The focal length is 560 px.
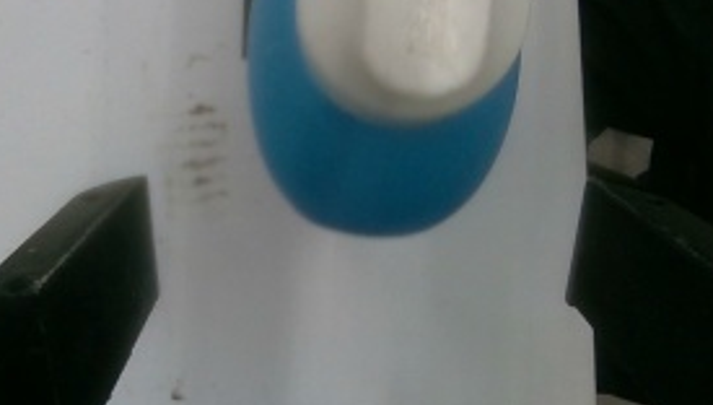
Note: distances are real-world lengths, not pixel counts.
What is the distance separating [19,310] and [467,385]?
0.324m

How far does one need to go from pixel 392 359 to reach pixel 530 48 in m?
0.211

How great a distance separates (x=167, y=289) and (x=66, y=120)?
5.01 inches

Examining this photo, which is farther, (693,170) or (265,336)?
(693,170)

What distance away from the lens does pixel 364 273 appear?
13.85 inches

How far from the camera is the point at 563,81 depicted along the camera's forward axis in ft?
1.182

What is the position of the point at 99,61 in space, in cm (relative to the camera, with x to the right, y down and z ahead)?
(-16.6, -9.1, 34.9)

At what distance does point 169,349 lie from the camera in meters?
0.346

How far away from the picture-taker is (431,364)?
352mm

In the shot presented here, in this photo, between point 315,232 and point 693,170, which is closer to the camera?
point 315,232

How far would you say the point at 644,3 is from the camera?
0.478 meters

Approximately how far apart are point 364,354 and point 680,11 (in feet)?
1.228

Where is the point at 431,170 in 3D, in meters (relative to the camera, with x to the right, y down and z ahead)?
(0.014, -0.006, 0.108)

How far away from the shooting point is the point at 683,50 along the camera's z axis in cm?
47.6

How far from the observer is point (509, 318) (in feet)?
1.164

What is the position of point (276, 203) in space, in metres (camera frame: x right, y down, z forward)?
(-0.051, 0.001, 0.351)

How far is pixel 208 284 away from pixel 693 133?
0.415m

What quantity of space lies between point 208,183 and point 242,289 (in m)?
0.070

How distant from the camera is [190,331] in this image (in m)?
0.347

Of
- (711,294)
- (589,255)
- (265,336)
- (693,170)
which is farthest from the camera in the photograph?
(693,170)

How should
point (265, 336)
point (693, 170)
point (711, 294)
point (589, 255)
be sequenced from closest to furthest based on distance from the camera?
point (711, 294)
point (589, 255)
point (265, 336)
point (693, 170)

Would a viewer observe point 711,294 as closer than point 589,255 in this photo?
Yes

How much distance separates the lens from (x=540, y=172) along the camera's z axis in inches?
14.09
